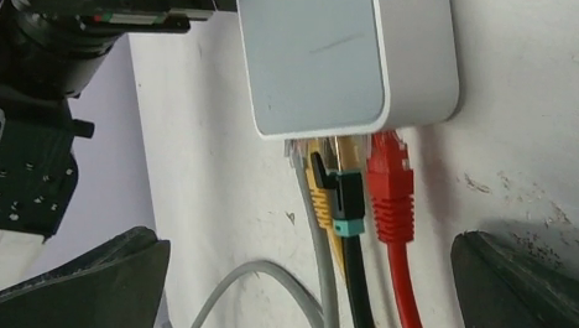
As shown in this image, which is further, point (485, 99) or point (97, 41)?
point (97, 41)

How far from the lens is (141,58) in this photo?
1.926ft

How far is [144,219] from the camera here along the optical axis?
2.547ft

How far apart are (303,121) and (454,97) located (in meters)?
0.056

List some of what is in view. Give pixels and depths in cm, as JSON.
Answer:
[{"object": "teal collar", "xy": [349, 227], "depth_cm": 17.6}, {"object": "switch", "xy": [344, 10], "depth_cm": 14.6}]

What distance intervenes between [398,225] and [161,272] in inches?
2.66

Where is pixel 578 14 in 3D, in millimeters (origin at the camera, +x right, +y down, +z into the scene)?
(58, -30, 104)

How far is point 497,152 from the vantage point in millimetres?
132

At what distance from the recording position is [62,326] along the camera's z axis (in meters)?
0.090

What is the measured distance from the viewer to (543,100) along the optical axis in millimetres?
116

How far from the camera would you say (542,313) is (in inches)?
3.50

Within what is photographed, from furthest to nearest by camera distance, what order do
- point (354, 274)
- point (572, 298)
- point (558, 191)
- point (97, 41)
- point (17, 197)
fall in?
point (17, 197) → point (97, 41) → point (354, 274) → point (558, 191) → point (572, 298)

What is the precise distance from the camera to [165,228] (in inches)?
26.91

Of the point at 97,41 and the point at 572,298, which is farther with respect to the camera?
the point at 97,41

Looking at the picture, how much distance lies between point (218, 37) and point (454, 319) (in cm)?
22.5

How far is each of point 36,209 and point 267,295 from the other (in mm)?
146

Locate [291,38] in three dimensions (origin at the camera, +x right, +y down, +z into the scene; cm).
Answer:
(0.1, -4.1, 17.9)

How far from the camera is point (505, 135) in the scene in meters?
0.128
